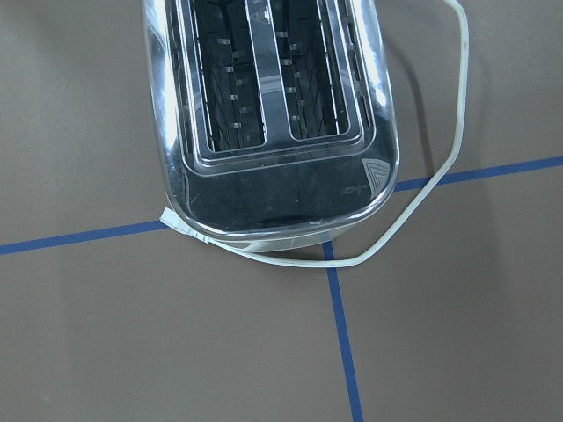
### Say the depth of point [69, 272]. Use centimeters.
42.6 cm

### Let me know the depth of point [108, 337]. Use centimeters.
41.7 cm

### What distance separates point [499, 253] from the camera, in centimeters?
42.3 cm

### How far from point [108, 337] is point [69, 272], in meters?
0.079 m

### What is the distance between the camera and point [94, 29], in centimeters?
46.4 cm

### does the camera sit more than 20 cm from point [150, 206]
yes

